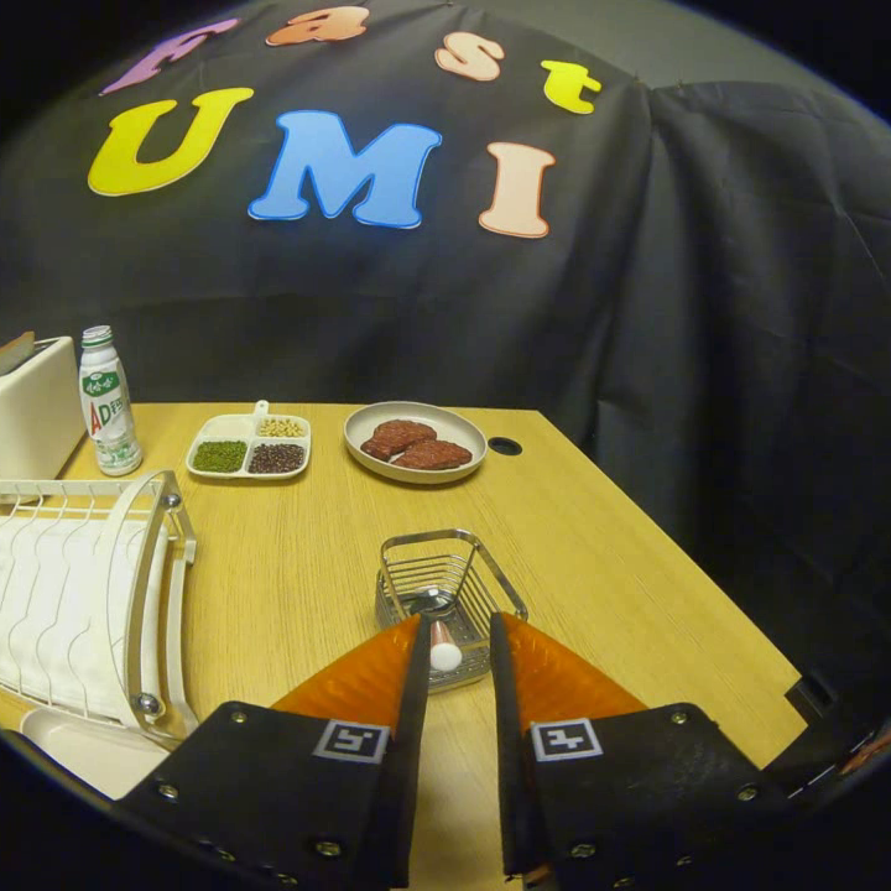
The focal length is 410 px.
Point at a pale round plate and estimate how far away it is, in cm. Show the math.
Pixel: (453, 428)
Endpoints: (345, 429), (484, 457)
Size in pixels = √((484 − 345)² + (457 − 429)²) = 142 px
Actual size ≈ 19.6 cm
Distance = focal length × actual size ÷ size in pixels = 410 × 19.6 ÷ 142 = 56.6 cm
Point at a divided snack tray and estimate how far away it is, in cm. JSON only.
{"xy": [228, 428], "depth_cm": 47.0}
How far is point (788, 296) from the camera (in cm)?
56.9
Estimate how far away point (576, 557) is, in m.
0.399
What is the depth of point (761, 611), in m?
0.657
